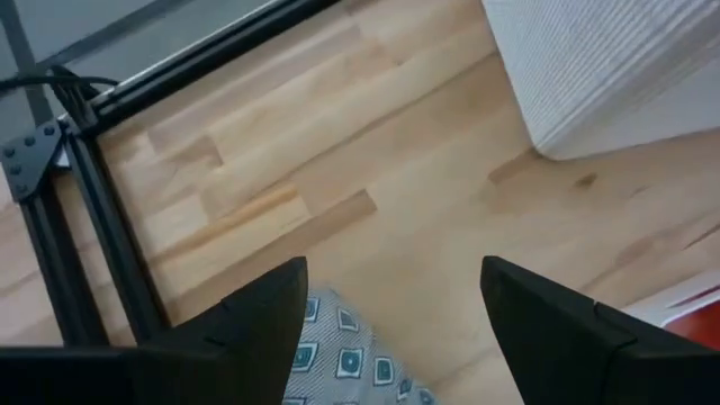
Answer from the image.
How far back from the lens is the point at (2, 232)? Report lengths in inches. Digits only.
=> 13.5
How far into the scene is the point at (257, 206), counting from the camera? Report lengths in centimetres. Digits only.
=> 33.1
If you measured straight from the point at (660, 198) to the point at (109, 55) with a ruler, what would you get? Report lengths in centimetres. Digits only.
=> 53.4
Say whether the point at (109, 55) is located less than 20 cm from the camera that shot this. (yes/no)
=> No.
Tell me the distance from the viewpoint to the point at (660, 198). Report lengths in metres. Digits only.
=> 0.296
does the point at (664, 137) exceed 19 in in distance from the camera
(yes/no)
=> No.
